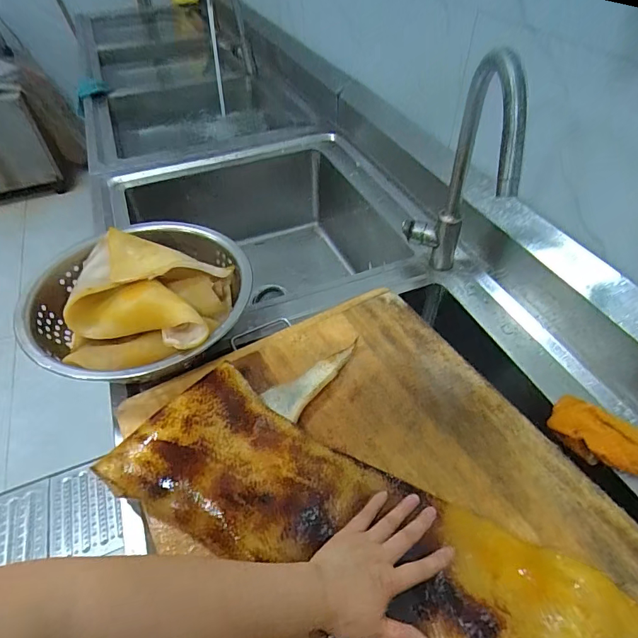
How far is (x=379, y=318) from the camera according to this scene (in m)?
0.656

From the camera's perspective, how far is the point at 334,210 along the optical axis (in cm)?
122.5

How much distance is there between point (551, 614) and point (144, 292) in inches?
23.44

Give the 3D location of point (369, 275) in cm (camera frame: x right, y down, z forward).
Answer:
(9.3, -8.0, 76.8)

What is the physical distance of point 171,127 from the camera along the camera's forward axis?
1479 millimetres

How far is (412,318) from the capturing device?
657 mm

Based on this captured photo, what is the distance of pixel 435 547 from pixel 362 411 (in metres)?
0.178

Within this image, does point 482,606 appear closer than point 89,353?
Yes

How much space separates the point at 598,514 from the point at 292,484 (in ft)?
1.089

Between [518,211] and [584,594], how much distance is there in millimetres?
525

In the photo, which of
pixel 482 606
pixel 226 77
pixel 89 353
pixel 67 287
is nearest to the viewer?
pixel 482 606

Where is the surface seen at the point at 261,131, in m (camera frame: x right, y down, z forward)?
(-0.172, -0.558, 1.252)

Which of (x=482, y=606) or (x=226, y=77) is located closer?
(x=482, y=606)

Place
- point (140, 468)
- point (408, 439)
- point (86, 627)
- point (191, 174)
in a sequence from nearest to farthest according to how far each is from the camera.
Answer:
point (86, 627), point (140, 468), point (408, 439), point (191, 174)

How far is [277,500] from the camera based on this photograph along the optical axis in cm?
44.8

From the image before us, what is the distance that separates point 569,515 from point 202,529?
0.392m

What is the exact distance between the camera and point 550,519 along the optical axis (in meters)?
0.455

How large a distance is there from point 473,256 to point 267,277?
0.567 meters

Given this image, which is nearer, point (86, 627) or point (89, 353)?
point (86, 627)

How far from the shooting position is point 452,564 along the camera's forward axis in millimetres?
415

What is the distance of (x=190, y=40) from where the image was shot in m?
2.108

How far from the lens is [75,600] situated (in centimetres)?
25.4

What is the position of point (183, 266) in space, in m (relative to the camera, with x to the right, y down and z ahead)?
(-0.209, -0.080, 0.648)
